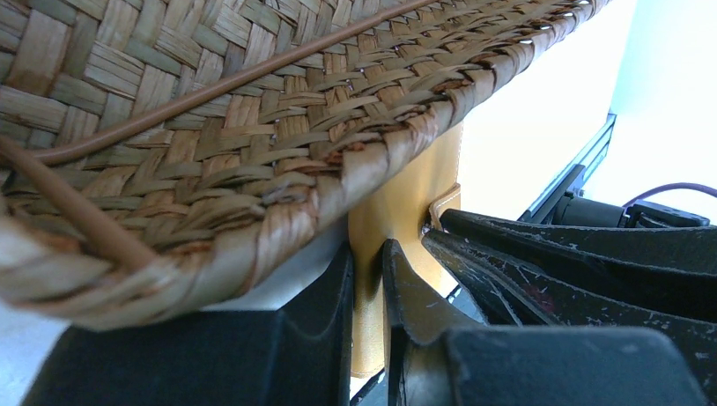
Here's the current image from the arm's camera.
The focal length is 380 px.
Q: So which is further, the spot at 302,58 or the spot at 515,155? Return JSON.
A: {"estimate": "spot at 515,155"}
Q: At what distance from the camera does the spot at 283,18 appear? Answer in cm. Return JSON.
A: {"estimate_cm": 10.0}
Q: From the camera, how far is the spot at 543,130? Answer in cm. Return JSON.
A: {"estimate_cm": 32.3}
